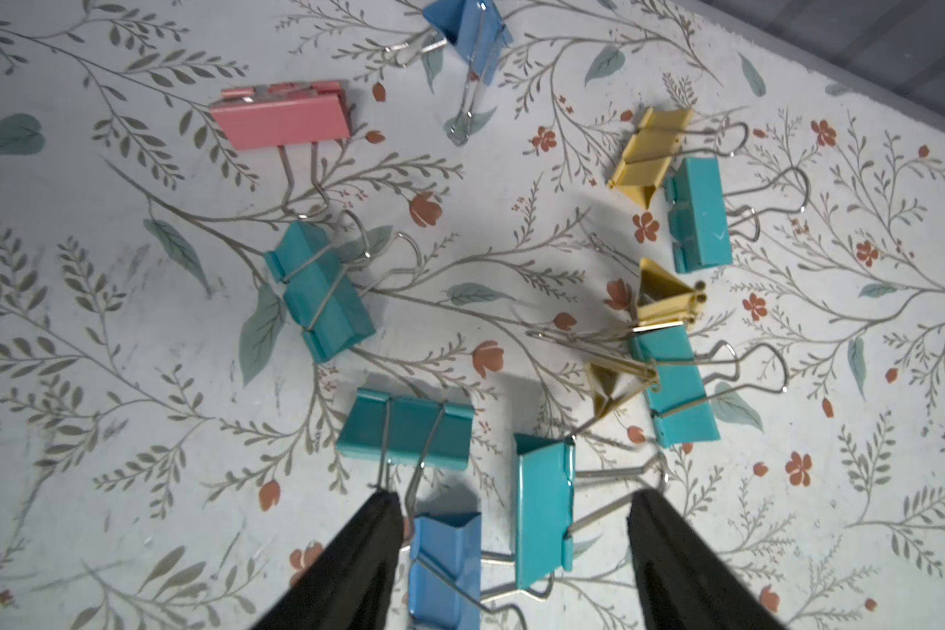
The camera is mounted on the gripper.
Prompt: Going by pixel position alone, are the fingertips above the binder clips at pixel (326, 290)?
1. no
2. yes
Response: 1

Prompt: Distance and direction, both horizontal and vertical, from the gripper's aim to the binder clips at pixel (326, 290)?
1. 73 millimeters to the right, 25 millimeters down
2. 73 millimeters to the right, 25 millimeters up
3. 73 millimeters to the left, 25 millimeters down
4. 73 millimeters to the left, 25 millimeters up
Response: 4

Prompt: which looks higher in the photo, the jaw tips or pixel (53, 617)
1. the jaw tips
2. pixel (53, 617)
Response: 1

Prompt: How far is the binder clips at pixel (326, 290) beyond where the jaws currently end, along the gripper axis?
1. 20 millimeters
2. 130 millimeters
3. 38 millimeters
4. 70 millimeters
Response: 4

